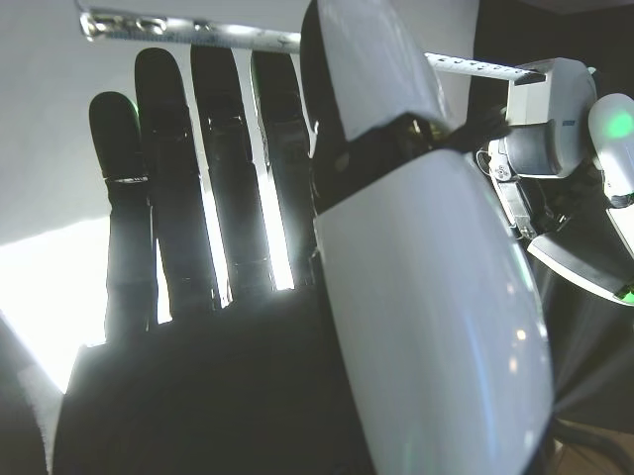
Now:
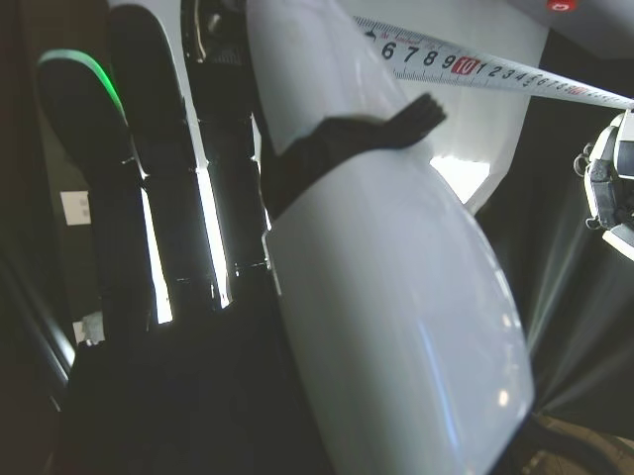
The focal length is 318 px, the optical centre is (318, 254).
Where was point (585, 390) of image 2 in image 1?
[602, 383]
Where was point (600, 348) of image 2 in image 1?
[613, 334]
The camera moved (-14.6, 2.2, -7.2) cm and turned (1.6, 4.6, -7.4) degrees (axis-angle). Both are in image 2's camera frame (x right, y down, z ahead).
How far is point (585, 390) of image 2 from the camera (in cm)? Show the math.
Match in image 1: (602, 383)
Lens distortion: too large to triangulate
Depth: about 68.5 cm
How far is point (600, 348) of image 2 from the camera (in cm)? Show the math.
Match in image 1: (613, 334)
Lens distortion: too large to triangulate
Depth: about 65.0 cm
